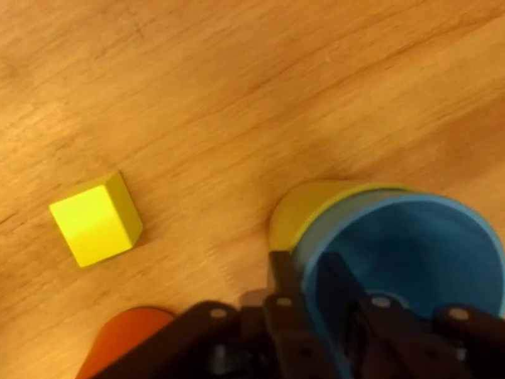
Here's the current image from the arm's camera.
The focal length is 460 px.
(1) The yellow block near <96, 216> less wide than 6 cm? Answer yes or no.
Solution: yes
